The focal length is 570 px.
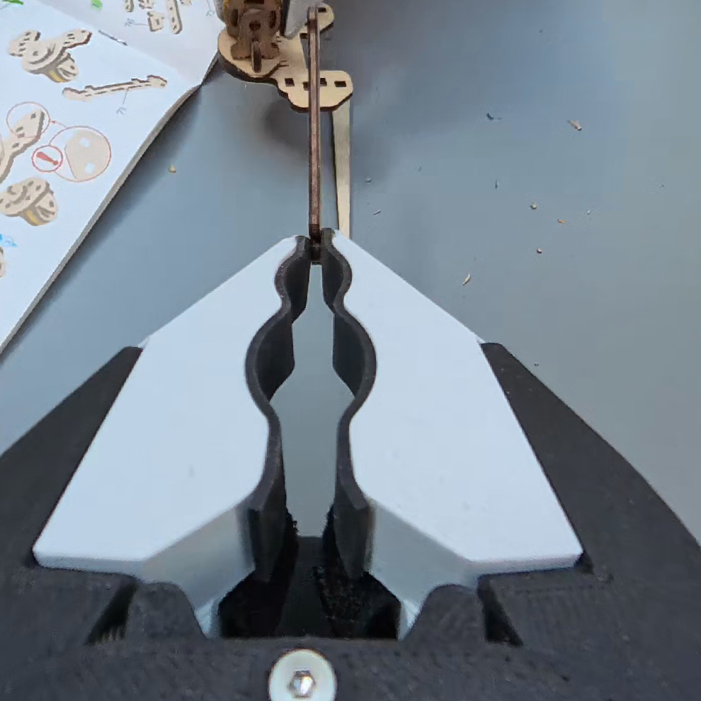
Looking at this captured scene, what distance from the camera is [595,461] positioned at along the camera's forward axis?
79 mm

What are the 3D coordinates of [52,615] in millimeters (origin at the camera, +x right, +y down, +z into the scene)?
(-31, 27, 61)

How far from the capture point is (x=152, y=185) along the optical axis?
20.6 centimetres

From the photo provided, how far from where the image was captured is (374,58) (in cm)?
24.5

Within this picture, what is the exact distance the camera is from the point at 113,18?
216 mm

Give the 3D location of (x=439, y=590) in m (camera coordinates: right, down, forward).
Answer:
(0.009, 0.025, 0.064)

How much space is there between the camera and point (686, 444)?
0.756 feet

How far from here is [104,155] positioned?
0.195 meters

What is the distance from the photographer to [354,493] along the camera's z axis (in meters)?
0.073

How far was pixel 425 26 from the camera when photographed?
256 millimetres

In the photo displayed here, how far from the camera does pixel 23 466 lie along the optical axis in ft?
0.244
